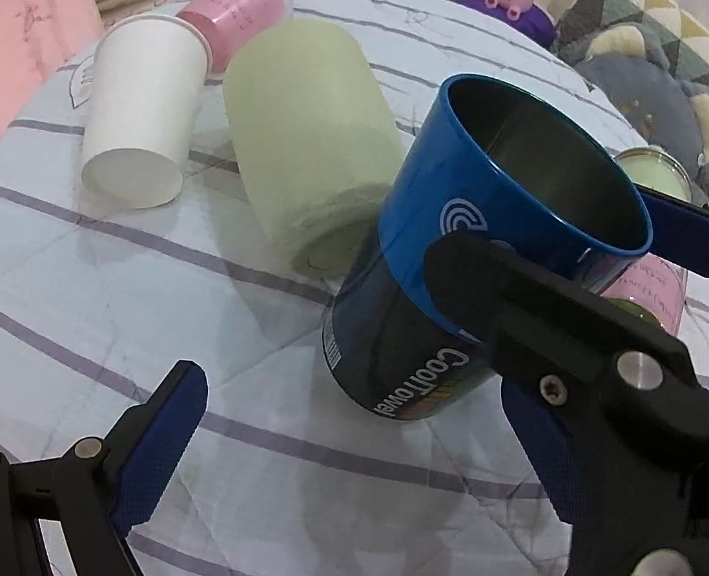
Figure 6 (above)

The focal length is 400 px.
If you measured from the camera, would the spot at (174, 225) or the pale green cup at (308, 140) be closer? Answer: The pale green cup at (308, 140).
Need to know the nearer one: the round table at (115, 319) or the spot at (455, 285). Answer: The spot at (455, 285).
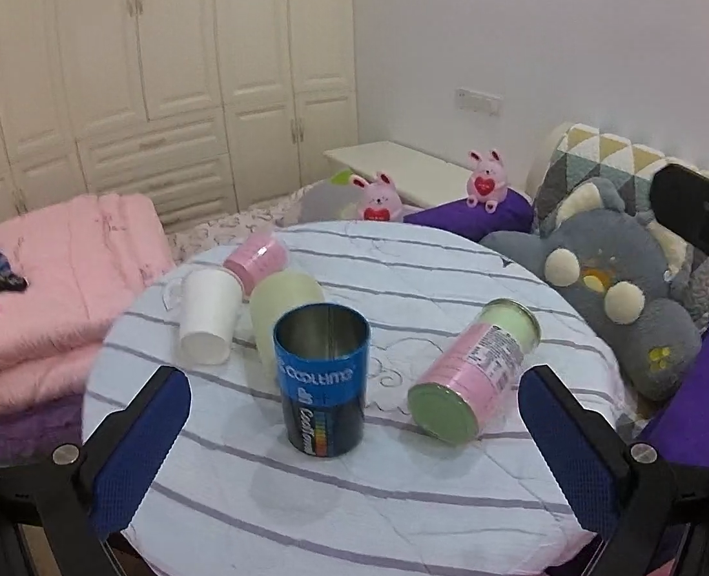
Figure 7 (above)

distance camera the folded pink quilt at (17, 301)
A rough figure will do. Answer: Approx. 70 cm.
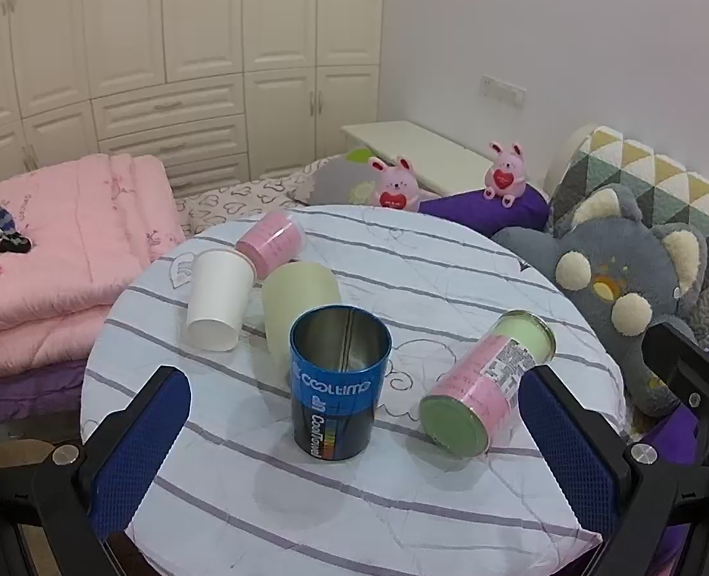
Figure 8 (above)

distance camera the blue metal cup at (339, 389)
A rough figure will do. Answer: Approx. 24 cm.
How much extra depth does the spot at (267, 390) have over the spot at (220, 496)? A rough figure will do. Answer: Approx. 9 cm.
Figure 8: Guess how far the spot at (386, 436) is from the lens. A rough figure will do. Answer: Approx. 31 cm.
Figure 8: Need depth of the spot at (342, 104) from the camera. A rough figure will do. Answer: Approx. 207 cm.
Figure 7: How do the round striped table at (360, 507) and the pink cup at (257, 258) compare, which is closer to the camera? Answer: The round striped table.
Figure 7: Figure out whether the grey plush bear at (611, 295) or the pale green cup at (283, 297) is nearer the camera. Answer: The pale green cup.
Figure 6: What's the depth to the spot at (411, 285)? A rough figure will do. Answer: Approx. 10 cm.
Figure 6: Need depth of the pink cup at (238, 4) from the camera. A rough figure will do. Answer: Approx. 20 cm.
